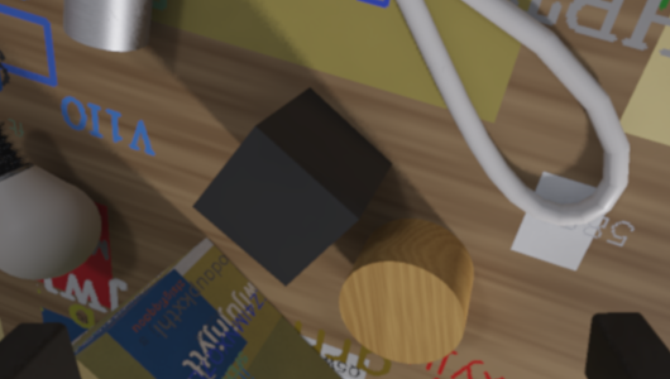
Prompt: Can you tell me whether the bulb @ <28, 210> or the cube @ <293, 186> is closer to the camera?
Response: cube

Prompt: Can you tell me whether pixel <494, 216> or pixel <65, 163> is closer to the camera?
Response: pixel <494, 216>

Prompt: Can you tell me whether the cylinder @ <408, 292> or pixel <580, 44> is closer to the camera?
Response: pixel <580, 44>

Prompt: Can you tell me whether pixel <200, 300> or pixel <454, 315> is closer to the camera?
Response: pixel <454, 315>

